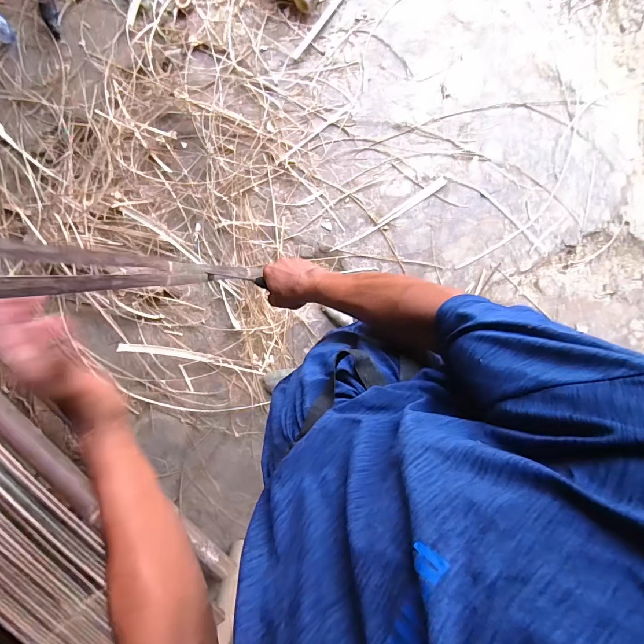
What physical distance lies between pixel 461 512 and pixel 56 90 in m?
1.61

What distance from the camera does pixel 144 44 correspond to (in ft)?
3.73

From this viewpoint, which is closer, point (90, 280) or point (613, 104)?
point (90, 280)

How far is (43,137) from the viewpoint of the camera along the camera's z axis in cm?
119.6

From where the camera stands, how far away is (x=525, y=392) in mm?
251

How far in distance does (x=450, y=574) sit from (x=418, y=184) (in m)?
1.23

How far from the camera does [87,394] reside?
32.2cm

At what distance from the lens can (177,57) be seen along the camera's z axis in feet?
3.81

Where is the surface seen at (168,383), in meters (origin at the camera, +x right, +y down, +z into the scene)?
(-0.553, 0.215, 1.352)

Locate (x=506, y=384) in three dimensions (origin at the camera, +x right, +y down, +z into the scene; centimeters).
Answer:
(13.1, 4.3, 26.4)

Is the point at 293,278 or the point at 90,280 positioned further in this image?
the point at 293,278

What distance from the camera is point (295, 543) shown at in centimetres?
29.4

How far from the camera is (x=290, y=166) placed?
1.23m

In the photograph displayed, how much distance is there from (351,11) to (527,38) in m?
0.58

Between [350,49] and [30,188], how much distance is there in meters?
1.15

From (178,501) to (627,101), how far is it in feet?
6.84

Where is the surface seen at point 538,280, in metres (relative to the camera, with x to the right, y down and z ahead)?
(0.775, -0.154, 1.304)

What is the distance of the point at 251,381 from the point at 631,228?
1.42m

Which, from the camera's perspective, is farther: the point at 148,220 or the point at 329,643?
the point at 148,220

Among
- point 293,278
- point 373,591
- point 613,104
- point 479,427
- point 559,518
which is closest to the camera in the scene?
point 559,518

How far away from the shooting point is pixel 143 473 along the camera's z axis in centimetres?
35.0

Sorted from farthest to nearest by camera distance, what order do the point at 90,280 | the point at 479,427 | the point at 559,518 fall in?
the point at 90,280 → the point at 479,427 → the point at 559,518

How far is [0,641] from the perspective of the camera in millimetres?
1202
